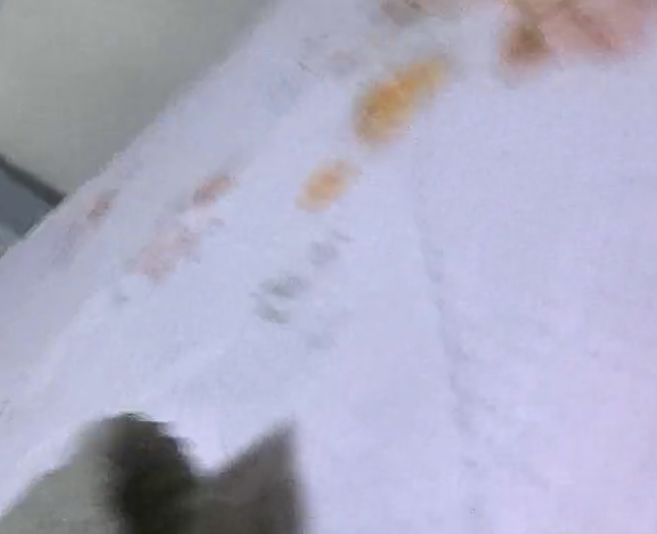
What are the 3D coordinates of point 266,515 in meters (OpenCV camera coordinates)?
(-0.022, 0.091, 0.269)

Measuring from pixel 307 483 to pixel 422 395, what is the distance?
0.054 meters

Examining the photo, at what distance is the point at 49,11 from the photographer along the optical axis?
1489 millimetres

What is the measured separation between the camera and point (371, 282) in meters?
0.326

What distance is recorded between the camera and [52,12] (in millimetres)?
1488

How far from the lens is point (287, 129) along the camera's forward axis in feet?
1.832

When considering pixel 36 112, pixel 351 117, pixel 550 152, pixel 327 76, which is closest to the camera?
pixel 550 152

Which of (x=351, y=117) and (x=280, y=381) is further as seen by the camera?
(x=351, y=117)

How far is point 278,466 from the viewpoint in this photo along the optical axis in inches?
11.23

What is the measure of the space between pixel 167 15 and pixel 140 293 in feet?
3.542

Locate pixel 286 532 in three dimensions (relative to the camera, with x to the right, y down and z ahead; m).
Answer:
(-0.014, 0.092, 0.254)

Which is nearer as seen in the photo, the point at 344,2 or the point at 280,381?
the point at 280,381

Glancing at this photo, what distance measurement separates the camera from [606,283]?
224mm

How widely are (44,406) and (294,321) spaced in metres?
0.342

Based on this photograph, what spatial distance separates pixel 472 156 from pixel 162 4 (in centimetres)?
129.9

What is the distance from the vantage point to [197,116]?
864 mm

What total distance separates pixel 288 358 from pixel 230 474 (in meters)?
0.059

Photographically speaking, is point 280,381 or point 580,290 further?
point 280,381

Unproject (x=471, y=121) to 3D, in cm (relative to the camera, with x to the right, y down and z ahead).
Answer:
(6.8, -7.1, 35.3)

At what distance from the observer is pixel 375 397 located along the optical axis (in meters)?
0.270

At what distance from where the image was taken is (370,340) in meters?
0.297

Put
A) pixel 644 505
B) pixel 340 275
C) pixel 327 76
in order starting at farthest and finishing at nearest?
pixel 327 76
pixel 340 275
pixel 644 505

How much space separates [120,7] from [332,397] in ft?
4.574
